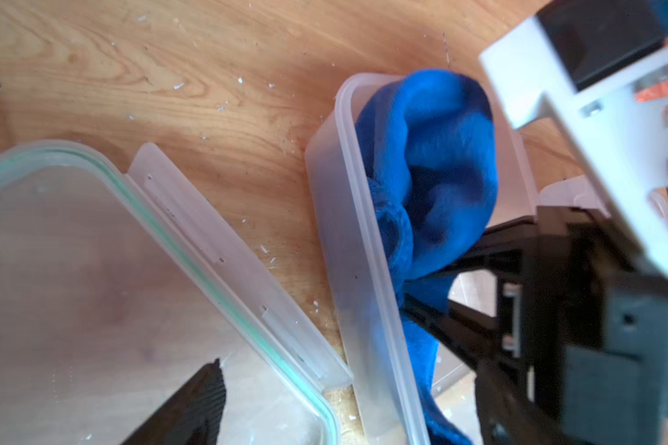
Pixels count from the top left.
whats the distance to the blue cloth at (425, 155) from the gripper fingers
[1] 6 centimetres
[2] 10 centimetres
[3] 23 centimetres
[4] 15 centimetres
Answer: 2
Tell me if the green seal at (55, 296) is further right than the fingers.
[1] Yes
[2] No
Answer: 2
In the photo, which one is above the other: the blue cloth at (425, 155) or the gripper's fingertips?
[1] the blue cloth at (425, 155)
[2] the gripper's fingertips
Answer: 1
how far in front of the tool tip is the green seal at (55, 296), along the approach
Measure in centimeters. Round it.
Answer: 3 centimetres
